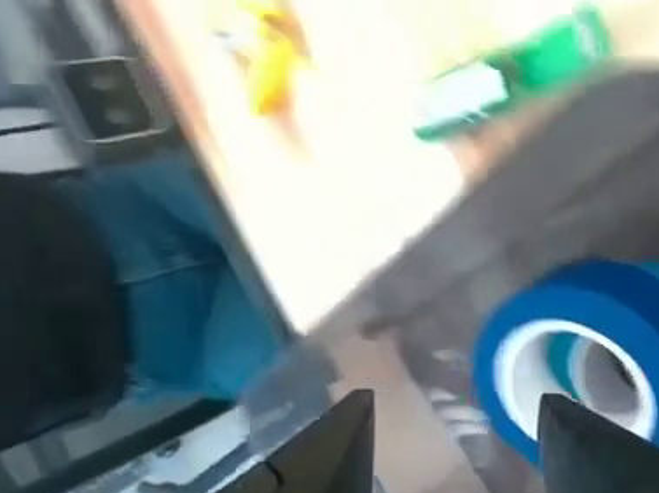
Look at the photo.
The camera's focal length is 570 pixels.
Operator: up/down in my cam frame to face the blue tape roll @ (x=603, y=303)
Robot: Up.
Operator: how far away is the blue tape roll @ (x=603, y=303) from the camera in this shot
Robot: Around 13.4 cm.
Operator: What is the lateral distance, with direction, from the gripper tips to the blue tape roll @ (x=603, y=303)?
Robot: Right by 3.6 cm.
